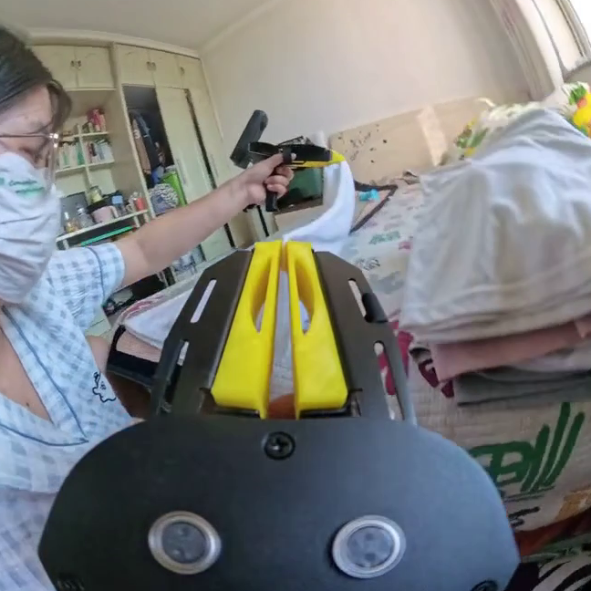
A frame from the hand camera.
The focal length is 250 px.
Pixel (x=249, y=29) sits 221 cm from the camera.
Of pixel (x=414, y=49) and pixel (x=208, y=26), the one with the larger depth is pixel (x=208, y=26).
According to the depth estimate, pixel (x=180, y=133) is 270 cm from the camera.
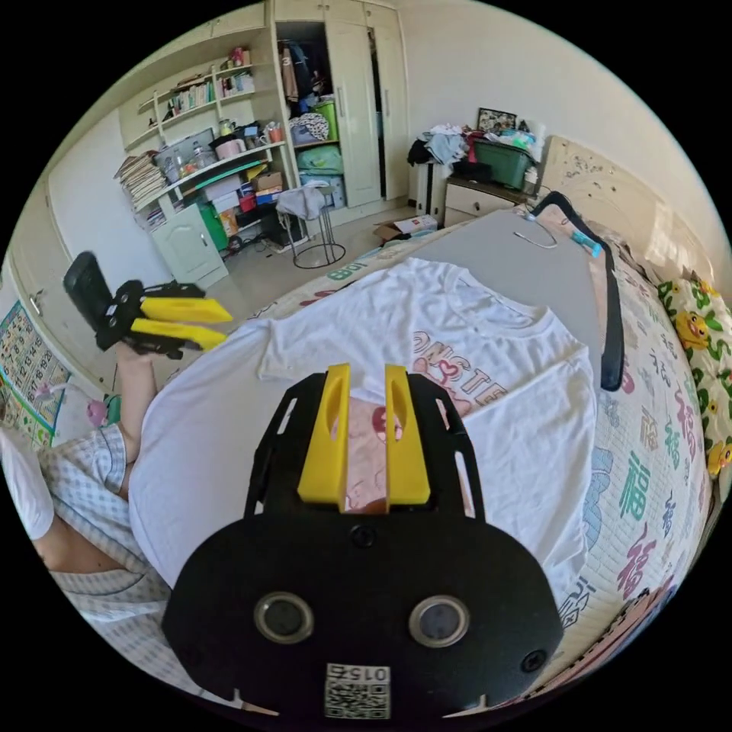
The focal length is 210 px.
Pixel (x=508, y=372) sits 29 cm from the camera.
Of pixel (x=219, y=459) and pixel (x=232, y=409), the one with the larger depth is pixel (x=232, y=409).
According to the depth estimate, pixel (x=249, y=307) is 142 cm from the camera.
